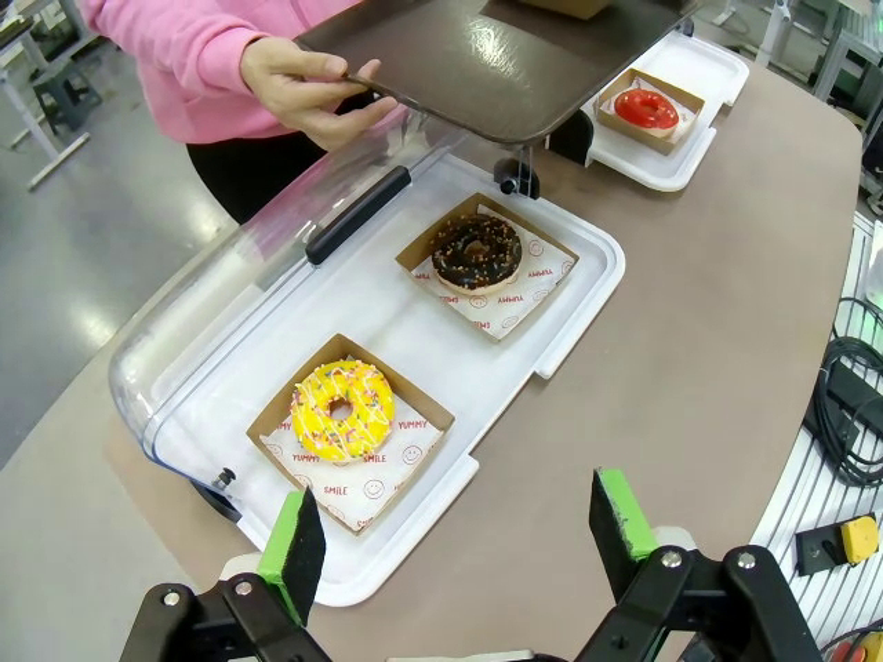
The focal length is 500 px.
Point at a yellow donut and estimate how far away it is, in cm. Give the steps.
Position in the image: (353, 382)
Opposite edges: (293, 410), (393, 410)
Apparent size = 393 - 293 = 100 px
Physical size: about 9.0 cm
Depth = focal length * physical size / apparent size = 500 * 9.0 / 100 = 45.0 cm
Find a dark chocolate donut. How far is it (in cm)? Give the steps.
Position in the image: (476, 248)
Opposite edges: (433, 252), (520, 252)
Apparent size = 520 - 433 = 87 px
Physical size: about 8.9 cm
Depth = focal length * physical size / apparent size = 500 * 8.9 / 87 = 51.1 cm
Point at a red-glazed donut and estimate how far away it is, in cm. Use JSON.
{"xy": [645, 109], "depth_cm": 59.3}
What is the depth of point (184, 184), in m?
1.967
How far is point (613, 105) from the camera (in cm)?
62.8
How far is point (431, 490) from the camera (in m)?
0.400
